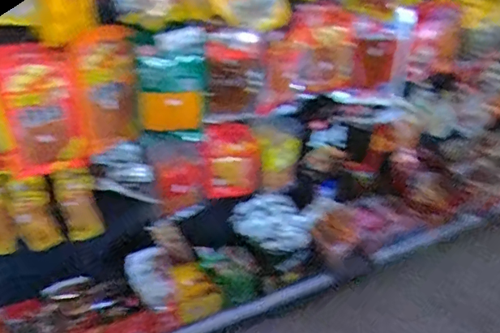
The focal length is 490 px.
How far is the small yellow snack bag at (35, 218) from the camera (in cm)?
129.6
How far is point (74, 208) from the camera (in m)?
1.343
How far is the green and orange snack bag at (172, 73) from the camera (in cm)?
128.4
